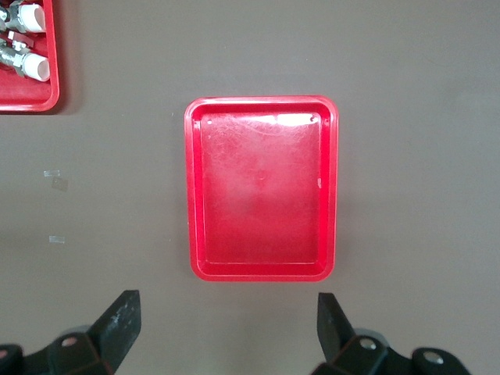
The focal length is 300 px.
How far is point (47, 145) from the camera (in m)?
0.568
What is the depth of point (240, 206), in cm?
56.9
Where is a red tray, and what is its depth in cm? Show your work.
Pixel: (261, 154)
Opposite edges: (261, 97), (261, 280)
Size in pixels = 280 − 97 = 183 px
True size ≈ 33.0 cm
Depth = focal length × true size / size in pixels = 300 × 33.0 / 183 = 54.1 cm
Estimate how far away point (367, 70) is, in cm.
52.5
